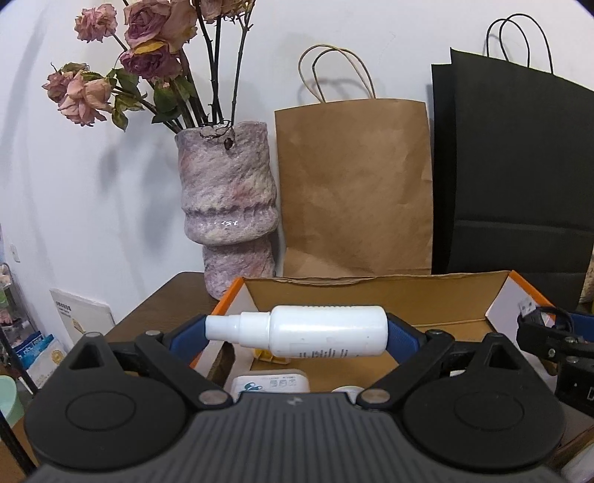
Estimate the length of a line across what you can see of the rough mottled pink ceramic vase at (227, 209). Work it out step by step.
Physical span ~ 11.9 cm
Opposite edges: (185, 215), (275, 204)
Apparent span = sqrt((275 - 185)**2 + (215 - 204)**2) = 91 px
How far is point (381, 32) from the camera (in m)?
0.299
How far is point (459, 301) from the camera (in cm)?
28.3
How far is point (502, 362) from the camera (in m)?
0.073
